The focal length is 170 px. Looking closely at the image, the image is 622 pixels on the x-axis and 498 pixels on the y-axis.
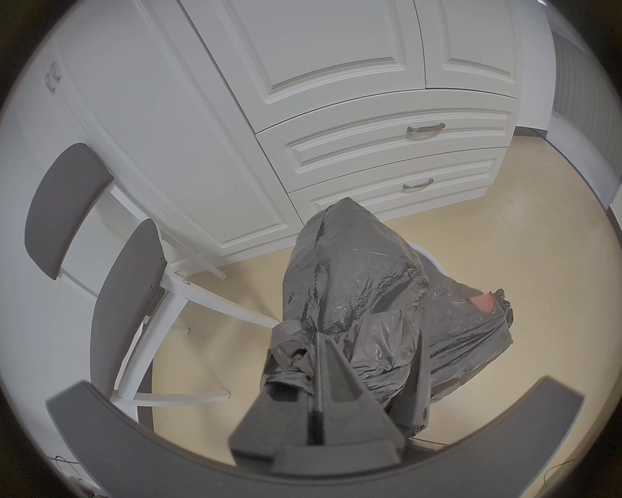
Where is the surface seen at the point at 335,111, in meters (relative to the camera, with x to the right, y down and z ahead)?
(0.051, -0.288, 0.285)

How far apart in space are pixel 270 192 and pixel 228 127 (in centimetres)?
20.1

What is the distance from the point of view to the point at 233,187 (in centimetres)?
41.9

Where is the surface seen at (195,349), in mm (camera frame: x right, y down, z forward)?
(-511, 442, 582)

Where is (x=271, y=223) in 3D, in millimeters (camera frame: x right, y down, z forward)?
(-134, -90, 557)

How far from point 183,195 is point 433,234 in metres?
0.836

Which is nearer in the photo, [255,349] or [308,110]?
[308,110]

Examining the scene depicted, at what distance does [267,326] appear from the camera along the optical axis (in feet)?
1.588

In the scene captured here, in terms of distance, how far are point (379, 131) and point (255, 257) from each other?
658 mm

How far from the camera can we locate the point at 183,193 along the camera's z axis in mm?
401

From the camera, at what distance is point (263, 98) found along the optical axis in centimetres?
25.2

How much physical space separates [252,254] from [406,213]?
2.156ft

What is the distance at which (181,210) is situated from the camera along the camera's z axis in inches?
17.69

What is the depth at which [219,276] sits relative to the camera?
699 millimetres

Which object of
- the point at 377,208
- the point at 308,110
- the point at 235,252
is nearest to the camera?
the point at 308,110

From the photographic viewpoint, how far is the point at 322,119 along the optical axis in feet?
0.982

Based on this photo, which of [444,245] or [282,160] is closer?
[282,160]

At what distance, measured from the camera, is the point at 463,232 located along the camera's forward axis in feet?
1.589

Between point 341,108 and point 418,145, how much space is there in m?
0.229

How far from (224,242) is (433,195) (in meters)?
0.806

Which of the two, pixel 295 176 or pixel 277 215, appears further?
pixel 277 215

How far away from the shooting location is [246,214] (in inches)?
20.05

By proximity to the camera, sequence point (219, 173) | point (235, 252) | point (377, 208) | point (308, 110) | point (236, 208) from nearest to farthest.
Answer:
1. point (308, 110)
2. point (219, 173)
3. point (236, 208)
4. point (377, 208)
5. point (235, 252)
